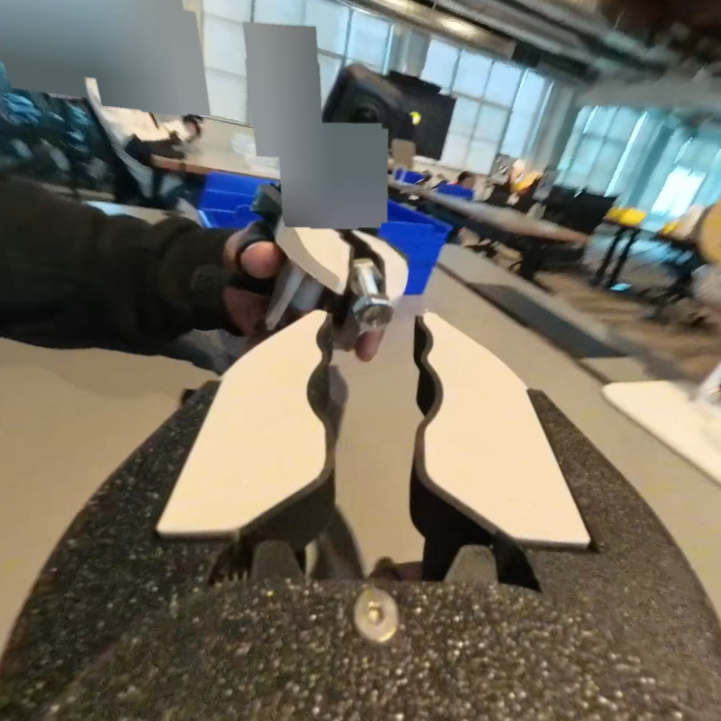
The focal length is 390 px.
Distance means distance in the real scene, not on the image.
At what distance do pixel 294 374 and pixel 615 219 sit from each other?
5.105 metres

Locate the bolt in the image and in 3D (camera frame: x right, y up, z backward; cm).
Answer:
[366,283], at (0.3, 3.0, -15.1)

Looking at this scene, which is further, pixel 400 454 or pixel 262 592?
pixel 400 454

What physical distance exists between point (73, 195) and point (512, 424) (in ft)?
15.380

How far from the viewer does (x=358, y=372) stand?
1.145 feet

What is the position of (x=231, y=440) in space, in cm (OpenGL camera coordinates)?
(-2.5, -1.6, -7.8)

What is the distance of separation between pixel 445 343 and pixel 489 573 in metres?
0.060

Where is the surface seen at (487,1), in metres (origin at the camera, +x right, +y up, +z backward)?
(1.566, 4.423, -4.534)

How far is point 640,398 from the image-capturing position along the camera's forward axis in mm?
397

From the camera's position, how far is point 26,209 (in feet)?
0.950

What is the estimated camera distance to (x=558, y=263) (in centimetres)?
301.4

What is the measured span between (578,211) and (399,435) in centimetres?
314.9

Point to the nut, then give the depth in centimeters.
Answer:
[372,312], 14.3 centimeters

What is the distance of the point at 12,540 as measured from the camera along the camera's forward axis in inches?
7.10

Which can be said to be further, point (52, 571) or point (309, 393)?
point (309, 393)

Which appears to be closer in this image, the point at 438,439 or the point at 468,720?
the point at 468,720

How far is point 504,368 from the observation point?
0.097 m

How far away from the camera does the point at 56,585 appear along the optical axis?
0.189 ft

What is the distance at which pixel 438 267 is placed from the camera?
2.373 ft
